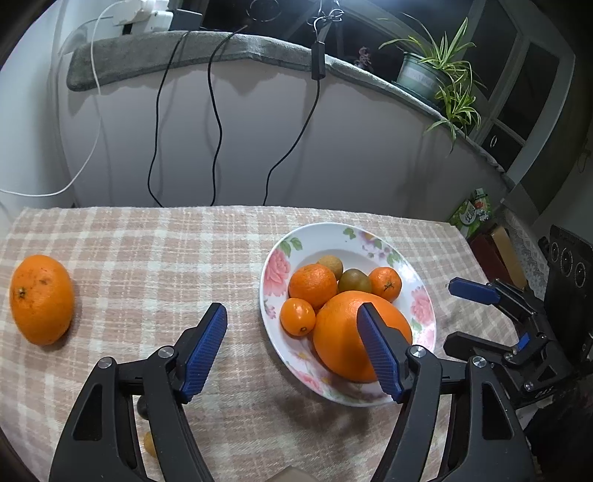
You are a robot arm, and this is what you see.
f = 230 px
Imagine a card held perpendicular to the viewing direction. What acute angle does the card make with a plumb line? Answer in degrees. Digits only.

45

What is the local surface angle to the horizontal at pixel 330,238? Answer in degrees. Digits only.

32

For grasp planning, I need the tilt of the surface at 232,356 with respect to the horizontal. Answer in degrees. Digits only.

0

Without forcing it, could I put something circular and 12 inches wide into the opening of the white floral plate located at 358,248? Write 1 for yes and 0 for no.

0

